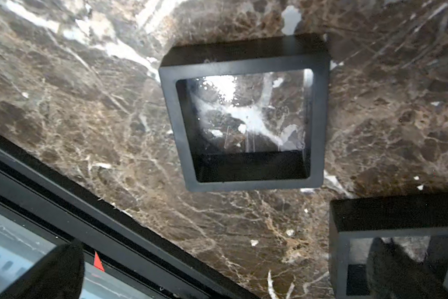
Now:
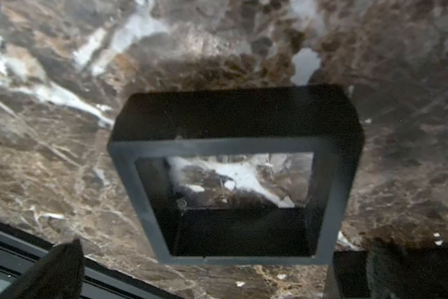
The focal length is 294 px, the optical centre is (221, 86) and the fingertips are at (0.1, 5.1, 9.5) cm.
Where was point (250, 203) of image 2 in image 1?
[258, 147]
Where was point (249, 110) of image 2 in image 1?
[254, 47]
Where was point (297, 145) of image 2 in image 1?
[285, 64]
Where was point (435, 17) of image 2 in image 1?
out of view
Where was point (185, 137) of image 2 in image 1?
[210, 60]
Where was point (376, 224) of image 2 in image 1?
[363, 167]
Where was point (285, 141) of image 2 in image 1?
[276, 61]
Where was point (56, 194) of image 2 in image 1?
[108, 142]
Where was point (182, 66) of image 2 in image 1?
[208, 23]
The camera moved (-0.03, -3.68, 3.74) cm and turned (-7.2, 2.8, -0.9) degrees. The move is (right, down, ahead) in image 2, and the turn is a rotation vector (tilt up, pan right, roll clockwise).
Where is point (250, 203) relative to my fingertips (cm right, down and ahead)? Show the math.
Match in image 1: (258, 147)
Lens distortion: small
With the camera's turn undone = (258, 147) rotated by (7.2, -2.8, 0.9) degrees = (242, 109)
Disparity in y = 109 − 203 = -94 px
Pixels from centre = 109 − 86 = 23 px
Depth = (focal length × move down − pixels from centre × move ahead) ÷ disparity = (294 × (-3.68) − 23 × 3.74) ÷ (-94) = (-1081.92 − 86.02) ÷ (-94) = -1167.94 ÷ (-94) = 12.4 cm
Right of the camera ≈ 1.2 cm
Down from the camera ≈ 4.6 cm
Offset = (right, down, depth) − fingertips = (1.2, 4.6, 12.4) − (0.1, 5.1, 9.5) = (1.1, -0.5, 2.9) cm
Would the fingertips close on that exact spot? no
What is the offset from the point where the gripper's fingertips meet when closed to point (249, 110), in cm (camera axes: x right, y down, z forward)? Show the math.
Match in image 1: (254, 47)
Lens distortion: small
With the camera's turn undone = (254, 47) rotated by (7.2, -2.8, 0.9) degrees = (241, 9)
Disparity in y = 9 − 110 = -101 px
Pixels from centre = 9 − 86 = -77 px
Depth = (focal length × move down − pixels from centre × move ahead) ÷ disparity = (294 × (-3.68) − (-77) × 3.74) ÷ (-101) = (-1081.92 − (-287.98)) ÷ (-101) = -793.94 ÷ (-101) = 7.9 cm
Right of the camera = (x − centre x) × depth ÷ focal length = (249 − 221) × 7.9 ÷ 294 = 0.8 cm
Down from the camera = (y − centre y) × depth ÷ focal length = (110 − 86) × 7.9 ÷ 294 = 0.6 cm
Offset = (right, down, depth) − fingertips = (0.8, 0.6, 7.9) − (0.1, 5.1, 9.5) = (0.7, -4.5, -1.6) cm
Would the fingertips close on that exact spot? no
